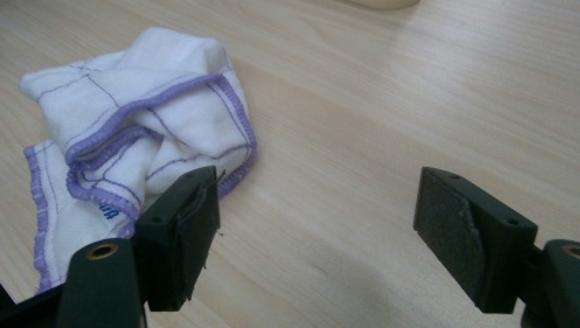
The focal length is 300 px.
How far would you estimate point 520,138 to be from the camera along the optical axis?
0.171 m

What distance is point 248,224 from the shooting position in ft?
0.501

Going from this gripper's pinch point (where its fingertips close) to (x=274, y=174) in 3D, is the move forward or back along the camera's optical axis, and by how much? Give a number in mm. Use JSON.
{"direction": "forward", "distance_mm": 56}

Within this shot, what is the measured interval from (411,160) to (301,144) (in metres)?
0.063

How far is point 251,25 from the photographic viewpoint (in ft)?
0.818

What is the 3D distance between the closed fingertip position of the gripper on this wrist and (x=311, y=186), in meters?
0.051

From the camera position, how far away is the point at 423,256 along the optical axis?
13.8 cm

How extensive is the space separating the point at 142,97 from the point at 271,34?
5.17 inches

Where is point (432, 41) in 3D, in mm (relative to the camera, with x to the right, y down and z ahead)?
(108, -92, 223)

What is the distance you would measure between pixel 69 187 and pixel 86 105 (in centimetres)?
4.1

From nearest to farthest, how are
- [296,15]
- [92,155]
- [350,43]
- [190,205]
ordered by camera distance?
[190,205] → [92,155] → [350,43] → [296,15]

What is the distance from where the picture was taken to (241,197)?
0.530 feet

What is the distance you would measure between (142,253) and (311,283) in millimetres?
89

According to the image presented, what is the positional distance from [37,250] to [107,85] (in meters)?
0.091

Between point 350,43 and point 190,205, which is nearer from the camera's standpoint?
point 190,205

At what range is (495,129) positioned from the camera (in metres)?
0.175

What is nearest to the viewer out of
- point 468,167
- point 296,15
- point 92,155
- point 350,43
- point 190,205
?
point 190,205

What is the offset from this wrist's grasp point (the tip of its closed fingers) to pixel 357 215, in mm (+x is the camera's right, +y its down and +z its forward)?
(26, 20, 39)

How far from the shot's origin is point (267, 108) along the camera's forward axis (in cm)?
19.6

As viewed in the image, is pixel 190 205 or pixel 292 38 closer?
pixel 190 205

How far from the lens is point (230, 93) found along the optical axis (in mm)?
162

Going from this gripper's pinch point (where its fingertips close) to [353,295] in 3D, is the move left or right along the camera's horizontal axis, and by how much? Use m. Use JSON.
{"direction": "right", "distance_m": 0.020}

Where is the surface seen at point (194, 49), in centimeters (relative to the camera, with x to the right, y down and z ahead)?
(-5.6, -6.8, 17.7)

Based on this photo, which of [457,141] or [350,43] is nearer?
[457,141]

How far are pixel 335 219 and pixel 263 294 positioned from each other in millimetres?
50

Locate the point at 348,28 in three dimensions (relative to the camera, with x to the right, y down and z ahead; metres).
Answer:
(0.047, -0.110, 0.239)

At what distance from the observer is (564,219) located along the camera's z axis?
14.4 cm
